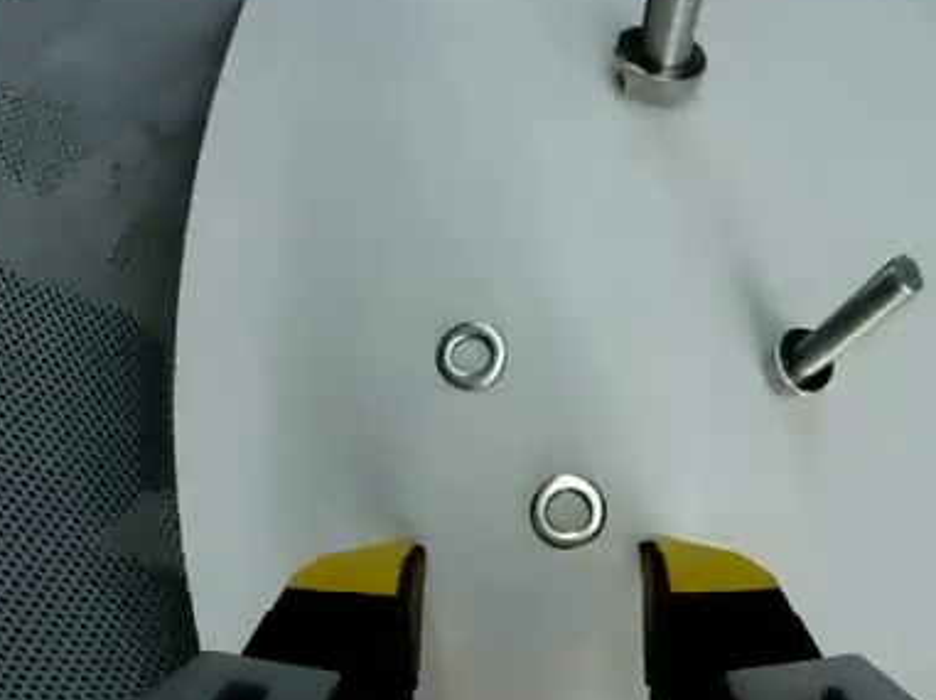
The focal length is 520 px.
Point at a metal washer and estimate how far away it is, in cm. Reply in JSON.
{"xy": [563, 482], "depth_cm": 13.1}
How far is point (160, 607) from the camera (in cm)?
12.2
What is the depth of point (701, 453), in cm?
13.2
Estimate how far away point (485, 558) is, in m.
0.123
